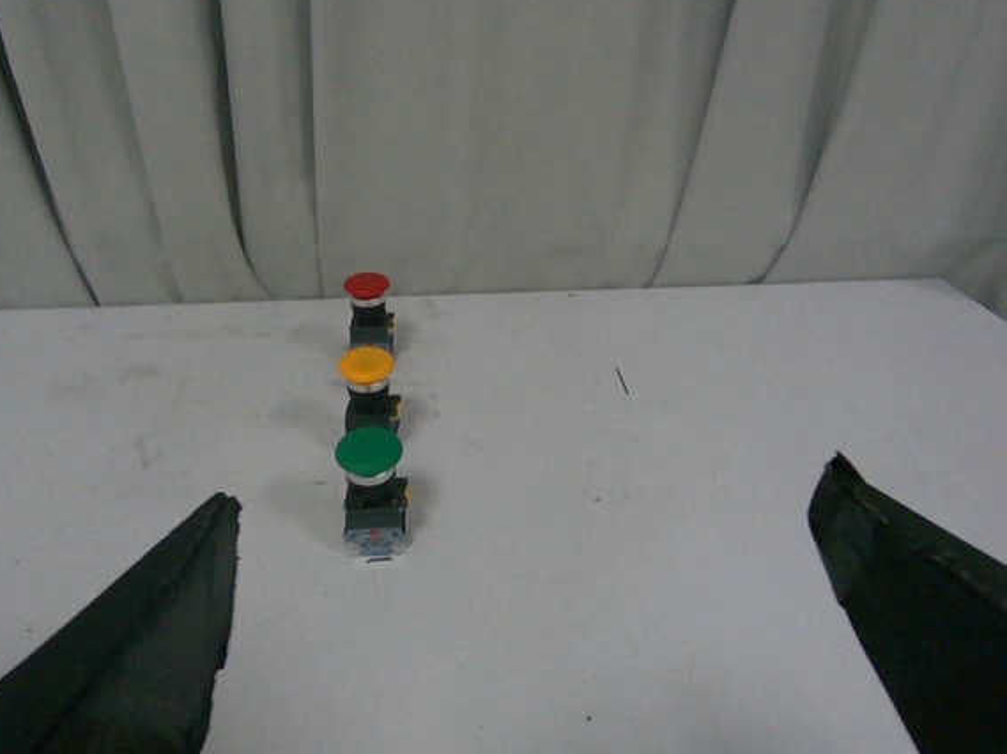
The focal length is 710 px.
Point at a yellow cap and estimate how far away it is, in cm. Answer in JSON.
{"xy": [367, 365], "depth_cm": 47.3}
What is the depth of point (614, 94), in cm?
58.7
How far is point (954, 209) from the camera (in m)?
0.67
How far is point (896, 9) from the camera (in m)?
0.56
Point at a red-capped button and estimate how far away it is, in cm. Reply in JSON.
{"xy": [363, 285], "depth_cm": 57.6}
